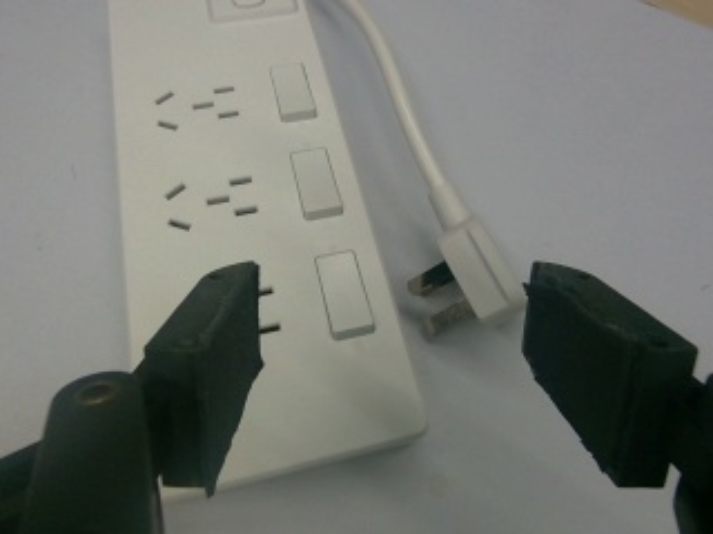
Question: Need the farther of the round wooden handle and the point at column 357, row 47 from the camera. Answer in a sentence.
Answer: No round wooden handle in view, so I can't say.

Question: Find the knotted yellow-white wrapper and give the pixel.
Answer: I don't see a knotted yellow-white wrapper.

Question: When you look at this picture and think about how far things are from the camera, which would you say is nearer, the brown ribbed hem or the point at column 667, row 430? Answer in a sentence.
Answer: I don't see a brown ribbed hem.

